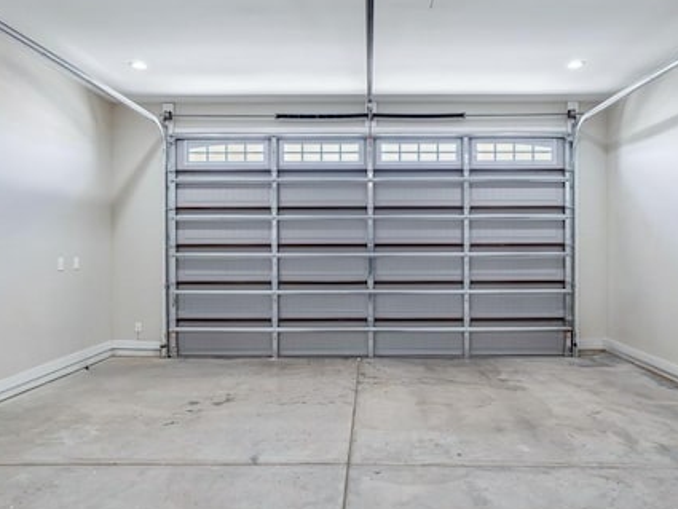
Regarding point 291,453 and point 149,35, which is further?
point 149,35

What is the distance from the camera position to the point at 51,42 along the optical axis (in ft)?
13.4

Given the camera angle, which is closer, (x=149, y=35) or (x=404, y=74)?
(x=149, y=35)

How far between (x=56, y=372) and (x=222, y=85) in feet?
11.2

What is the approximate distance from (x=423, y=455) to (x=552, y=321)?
330 cm

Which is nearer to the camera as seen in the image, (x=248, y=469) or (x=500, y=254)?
(x=248, y=469)

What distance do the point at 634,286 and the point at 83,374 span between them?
5.97m

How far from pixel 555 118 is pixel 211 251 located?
448 centimetres

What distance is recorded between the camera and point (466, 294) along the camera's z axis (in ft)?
17.8

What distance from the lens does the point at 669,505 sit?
7.37 ft

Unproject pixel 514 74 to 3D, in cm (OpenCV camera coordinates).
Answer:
(182, -186, 462)

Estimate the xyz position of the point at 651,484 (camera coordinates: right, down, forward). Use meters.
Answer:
(1.70, 1.25, 2.44)

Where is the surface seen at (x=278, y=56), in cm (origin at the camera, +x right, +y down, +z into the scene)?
(-55, -183, 426)

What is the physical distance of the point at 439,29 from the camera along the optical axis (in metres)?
3.66

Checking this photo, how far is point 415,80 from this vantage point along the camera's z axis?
4.86m

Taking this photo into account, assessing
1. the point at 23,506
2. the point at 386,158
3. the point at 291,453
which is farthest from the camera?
the point at 386,158

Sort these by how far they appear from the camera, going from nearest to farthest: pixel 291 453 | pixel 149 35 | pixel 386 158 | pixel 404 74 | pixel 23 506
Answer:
pixel 23 506 → pixel 291 453 → pixel 149 35 → pixel 404 74 → pixel 386 158

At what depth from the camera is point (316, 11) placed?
135 inches

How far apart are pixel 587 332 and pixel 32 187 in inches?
244

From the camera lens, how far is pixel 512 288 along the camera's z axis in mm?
5439

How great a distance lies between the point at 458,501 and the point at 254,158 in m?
4.45

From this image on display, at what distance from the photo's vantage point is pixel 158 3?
3.37m

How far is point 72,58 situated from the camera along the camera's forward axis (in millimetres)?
4427
